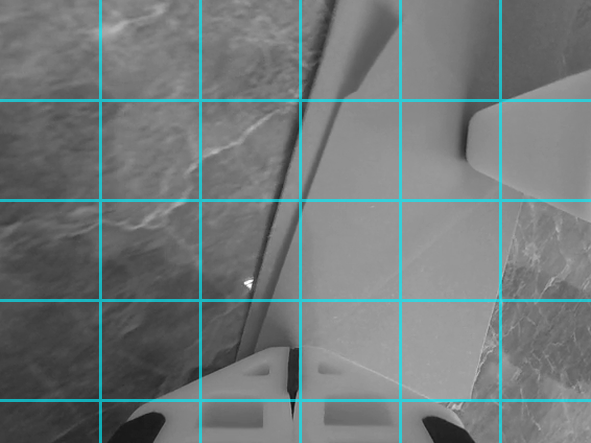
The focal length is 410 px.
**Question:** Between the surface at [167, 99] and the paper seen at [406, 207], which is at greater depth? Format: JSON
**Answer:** {"result": "paper seen at [406, 207]"}

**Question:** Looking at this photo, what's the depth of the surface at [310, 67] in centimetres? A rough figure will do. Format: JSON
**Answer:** {"result_cm": 9}

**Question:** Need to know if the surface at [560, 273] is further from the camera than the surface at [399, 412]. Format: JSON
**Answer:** {"result": true}

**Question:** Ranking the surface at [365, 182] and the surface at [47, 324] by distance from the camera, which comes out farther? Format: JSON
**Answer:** {"result": "surface at [365, 182]"}

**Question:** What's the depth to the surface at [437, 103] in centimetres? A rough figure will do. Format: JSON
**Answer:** {"result_cm": 11}

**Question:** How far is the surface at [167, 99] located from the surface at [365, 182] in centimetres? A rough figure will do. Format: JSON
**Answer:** {"result_cm": 5}

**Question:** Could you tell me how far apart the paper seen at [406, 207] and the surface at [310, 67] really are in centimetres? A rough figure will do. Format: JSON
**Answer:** {"result_cm": 4}

